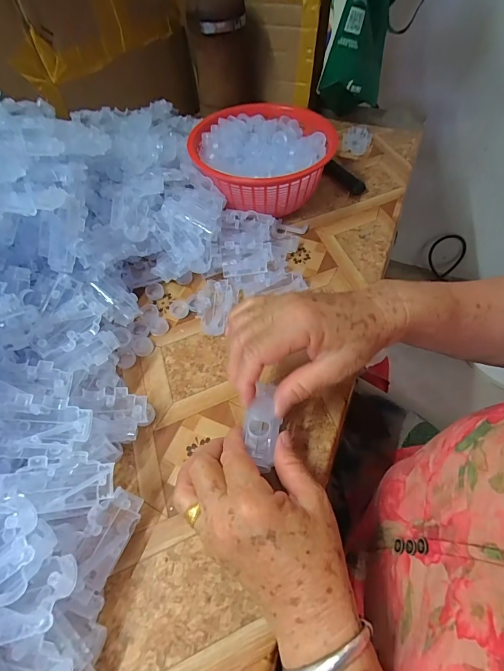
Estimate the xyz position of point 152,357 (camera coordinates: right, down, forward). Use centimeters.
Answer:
(-10.3, 2.3, 37.8)

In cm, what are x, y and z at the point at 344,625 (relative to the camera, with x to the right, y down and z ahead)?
(5.4, 16.9, 21.2)

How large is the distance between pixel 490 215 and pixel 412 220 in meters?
0.260

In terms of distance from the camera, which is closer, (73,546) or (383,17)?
(73,546)

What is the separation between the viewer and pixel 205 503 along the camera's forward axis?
0.248m

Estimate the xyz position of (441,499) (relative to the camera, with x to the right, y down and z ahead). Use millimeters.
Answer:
(144, 124, 275)

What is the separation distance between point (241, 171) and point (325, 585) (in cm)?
44.4

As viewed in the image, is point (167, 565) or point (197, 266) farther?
point (197, 266)

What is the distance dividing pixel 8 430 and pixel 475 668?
1.048 feet

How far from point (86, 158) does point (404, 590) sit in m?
0.505

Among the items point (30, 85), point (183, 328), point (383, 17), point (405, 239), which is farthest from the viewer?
point (405, 239)

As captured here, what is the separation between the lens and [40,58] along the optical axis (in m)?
0.452

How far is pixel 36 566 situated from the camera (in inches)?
8.65

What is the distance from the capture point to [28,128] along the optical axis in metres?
0.359

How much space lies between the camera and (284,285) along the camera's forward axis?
16.32 inches

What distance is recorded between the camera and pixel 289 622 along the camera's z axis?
0.220 m

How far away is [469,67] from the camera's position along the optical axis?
0.857 m

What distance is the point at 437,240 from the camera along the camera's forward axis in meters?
1.350

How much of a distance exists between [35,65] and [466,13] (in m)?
0.729

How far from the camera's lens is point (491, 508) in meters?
0.230

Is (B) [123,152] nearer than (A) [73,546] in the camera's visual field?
No

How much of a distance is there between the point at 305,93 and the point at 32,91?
0.474 m

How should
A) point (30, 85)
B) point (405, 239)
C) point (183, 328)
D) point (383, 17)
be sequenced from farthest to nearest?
1. point (405, 239)
2. point (383, 17)
3. point (30, 85)
4. point (183, 328)
